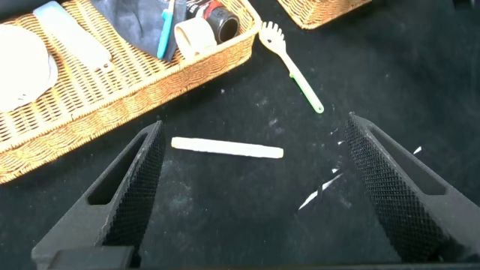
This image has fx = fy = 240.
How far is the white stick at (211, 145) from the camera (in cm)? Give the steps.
Physical size ≈ 15.3 cm
Edge pixels: (172, 142), (283, 153)
Size in the image = √((283 - 172)² + (153 - 142)²) = 112 px
Distance from the camera = focal length · physical size / size in the image = 240 · 15.3 / 112 = 32.8 cm
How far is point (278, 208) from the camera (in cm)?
32.1
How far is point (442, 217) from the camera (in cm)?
6.7
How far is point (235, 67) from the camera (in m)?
0.389
